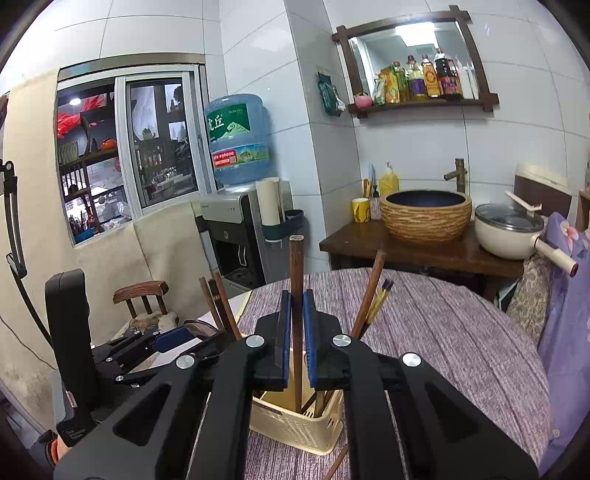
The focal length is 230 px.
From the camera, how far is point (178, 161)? around 37.8 inches
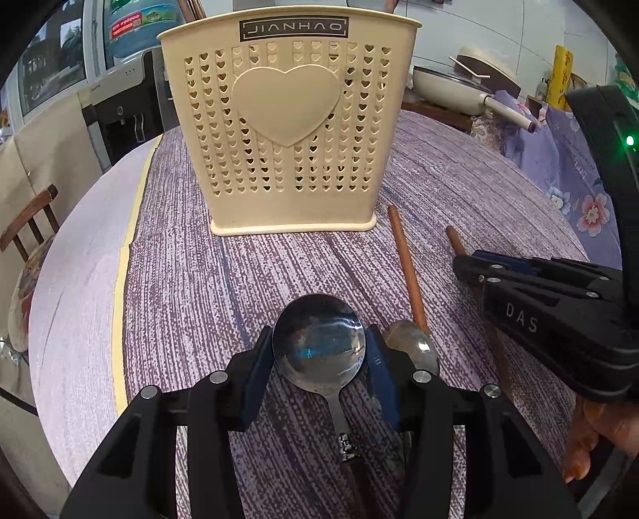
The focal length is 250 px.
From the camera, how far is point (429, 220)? around 7.8 inches
